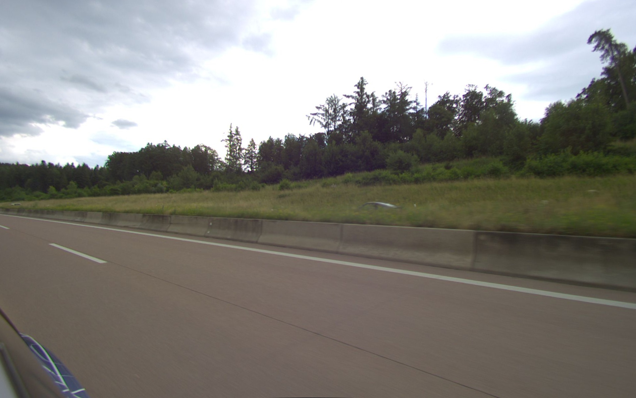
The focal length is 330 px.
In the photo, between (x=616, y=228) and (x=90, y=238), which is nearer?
(x=616, y=228)

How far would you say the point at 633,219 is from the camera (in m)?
5.66

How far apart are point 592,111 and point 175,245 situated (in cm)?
4470

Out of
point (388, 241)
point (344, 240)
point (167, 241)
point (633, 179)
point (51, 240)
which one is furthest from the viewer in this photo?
point (633, 179)

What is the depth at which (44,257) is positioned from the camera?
923cm

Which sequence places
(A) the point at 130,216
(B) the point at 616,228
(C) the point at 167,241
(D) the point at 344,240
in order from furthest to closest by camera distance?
(A) the point at 130,216 > (C) the point at 167,241 > (D) the point at 344,240 > (B) the point at 616,228

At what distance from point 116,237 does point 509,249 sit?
15059 mm

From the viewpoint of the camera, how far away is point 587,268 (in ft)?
18.5

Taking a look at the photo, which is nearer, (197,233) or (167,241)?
(167,241)

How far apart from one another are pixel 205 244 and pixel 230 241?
0.94 m

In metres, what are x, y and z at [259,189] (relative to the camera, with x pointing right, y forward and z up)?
(-9.78, 60.19, 1.45)

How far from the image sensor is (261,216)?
476 inches

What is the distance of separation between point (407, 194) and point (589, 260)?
3239 centimetres

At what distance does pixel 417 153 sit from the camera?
59.3m

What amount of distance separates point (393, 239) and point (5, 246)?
44.9 ft

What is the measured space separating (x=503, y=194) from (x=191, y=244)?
29153 millimetres

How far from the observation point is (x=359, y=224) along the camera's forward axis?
30.0ft

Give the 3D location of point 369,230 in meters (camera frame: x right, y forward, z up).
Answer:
(1.47, 8.64, -0.83)

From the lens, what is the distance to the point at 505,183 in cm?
3275

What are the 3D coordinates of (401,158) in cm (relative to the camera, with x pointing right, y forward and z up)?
(1411, 5265, 614)

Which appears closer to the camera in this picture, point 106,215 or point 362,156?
point 106,215

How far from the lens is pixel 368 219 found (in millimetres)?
9101

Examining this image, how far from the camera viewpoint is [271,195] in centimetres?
5395
